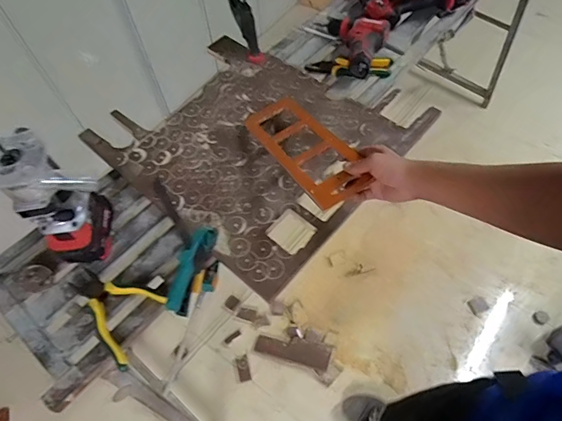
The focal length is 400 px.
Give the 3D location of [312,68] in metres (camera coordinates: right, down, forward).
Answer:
(0.074, -0.335, 0.941)

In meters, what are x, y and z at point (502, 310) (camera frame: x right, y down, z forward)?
(0.854, 0.388, 1.540)

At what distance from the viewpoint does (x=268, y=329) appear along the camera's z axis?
152.8 centimetres

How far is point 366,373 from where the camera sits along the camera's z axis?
1425mm

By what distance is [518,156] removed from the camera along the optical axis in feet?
7.341

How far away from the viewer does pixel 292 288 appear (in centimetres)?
156.6

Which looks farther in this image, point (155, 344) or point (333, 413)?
point (155, 344)

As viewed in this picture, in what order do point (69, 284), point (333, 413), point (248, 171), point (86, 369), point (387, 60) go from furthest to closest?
point (333, 413), point (387, 60), point (248, 171), point (69, 284), point (86, 369)

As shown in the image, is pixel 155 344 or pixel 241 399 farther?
pixel 155 344

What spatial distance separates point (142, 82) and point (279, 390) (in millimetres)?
1442

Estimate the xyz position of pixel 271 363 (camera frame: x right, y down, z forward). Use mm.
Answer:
(-36, 558, 1453)

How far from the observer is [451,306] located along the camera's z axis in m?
1.564

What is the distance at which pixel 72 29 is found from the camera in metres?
1.536

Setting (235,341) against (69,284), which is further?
(235,341)

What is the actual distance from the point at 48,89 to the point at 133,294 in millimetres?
1229

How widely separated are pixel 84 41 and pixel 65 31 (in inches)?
2.98

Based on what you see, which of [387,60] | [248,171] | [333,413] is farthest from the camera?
[333,413]

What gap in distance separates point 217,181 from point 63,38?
1200 mm

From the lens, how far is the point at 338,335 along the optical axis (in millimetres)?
1498

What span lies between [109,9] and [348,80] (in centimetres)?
121.0

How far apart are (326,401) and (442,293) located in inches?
24.70

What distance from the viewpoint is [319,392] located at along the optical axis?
55.40 inches

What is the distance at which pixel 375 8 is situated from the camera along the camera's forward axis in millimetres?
991
